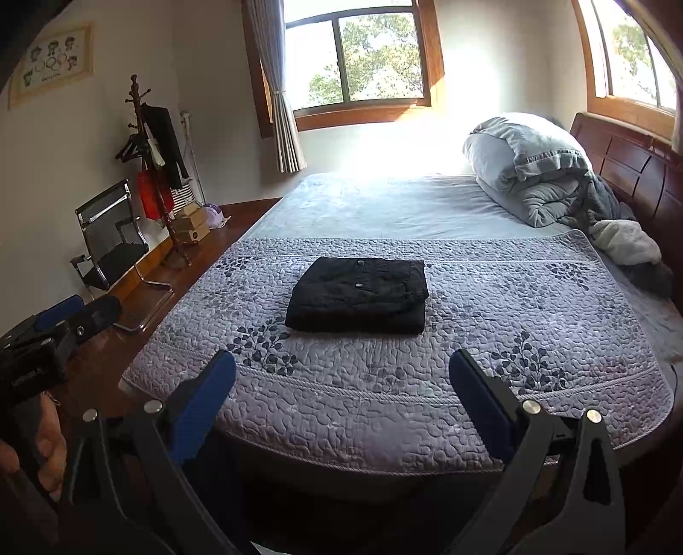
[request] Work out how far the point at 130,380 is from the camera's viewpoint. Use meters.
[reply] Depth: 0.518 m.
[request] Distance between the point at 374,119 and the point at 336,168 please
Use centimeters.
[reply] Around 56.7 cm, point to point.
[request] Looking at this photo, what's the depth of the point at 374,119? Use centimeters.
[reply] It's roughly 190.2 cm from the lens.
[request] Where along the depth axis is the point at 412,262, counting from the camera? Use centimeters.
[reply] 67.1 cm.
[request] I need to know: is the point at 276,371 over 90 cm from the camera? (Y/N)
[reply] N
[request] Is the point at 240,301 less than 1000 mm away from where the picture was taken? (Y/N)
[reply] Y
